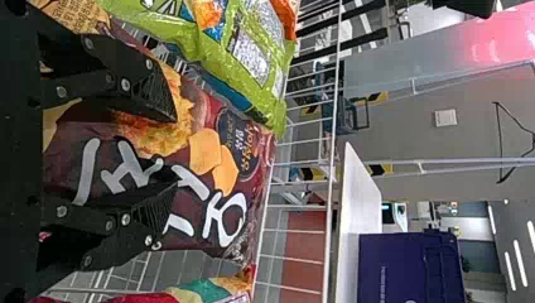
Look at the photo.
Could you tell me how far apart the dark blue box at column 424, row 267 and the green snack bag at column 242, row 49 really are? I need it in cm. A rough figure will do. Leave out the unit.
97
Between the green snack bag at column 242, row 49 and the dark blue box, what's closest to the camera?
green snack bag
